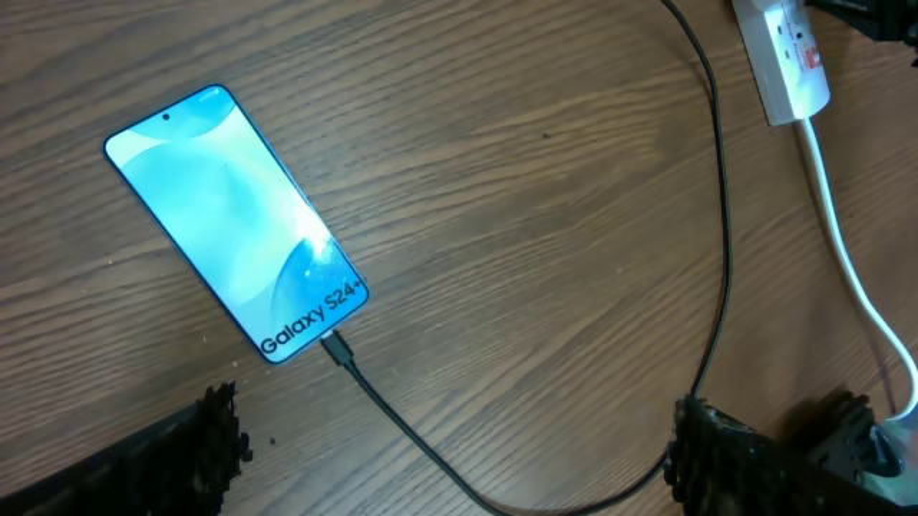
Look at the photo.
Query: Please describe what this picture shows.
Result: A Galaxy S24+ phone with a black cable at its lower end lies on a brown wood-grain surface, with a white power strip at the upper right and dark gripper jaws at the lower edges.
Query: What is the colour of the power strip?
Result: The power strip is white.
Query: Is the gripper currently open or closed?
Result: The gripper is open.
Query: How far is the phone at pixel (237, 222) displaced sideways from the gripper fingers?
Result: left 130 millimeters
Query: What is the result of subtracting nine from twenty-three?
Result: Fourteen
